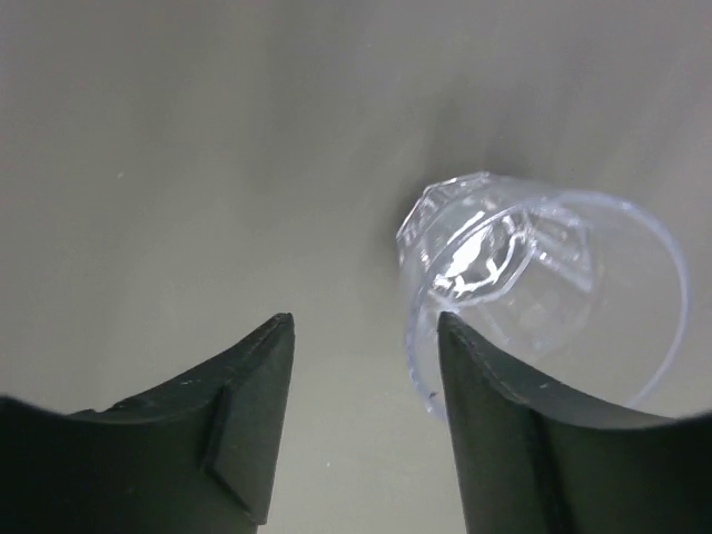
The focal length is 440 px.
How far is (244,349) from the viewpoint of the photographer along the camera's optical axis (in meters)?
0.109

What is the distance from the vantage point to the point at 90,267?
201mm

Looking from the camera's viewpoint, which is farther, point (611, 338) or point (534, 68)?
point (611, 338)

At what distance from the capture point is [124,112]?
0.587 ft

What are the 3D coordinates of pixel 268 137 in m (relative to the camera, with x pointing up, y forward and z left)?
(0.056, 0.185, 0.040)

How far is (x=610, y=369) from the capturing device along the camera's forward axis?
9.37 inches

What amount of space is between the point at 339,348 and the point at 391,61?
5.37 inches

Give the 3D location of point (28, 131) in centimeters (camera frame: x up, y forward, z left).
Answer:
(5.7, 18.0, 13.9)

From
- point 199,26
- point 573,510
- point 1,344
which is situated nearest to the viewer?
point 573,510

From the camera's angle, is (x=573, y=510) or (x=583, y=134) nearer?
(x=573, y=510)

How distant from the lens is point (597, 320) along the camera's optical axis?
0.227 metres

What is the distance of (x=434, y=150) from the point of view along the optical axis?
0.627 ft

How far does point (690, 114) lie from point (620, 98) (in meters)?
0.034

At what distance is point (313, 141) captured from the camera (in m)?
0.187

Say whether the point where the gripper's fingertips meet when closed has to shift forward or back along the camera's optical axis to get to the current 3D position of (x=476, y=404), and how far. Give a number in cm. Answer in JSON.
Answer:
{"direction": "back", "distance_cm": 5.2}

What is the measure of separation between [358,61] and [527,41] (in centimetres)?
7.0

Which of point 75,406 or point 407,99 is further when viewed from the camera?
point 75,406

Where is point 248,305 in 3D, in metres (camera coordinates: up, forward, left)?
(-0.018, 0.212, 0.055)

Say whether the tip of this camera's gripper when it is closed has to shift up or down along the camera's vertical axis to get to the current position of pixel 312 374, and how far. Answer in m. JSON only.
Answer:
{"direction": "down", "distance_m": 0.037}

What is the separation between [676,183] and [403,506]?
0.233 meters

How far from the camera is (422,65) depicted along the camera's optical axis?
0.179 metres

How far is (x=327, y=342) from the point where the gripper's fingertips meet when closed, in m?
0.077

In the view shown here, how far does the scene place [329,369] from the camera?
228mm

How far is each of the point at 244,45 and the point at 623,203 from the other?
0.602ft

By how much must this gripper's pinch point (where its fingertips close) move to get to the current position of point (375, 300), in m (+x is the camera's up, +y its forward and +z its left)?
(0.003, 0.066, -0.006)

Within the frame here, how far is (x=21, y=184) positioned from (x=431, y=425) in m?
0.233

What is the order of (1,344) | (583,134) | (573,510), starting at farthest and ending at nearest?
1. (1,344)
2. (583,134)
3. (573,510)
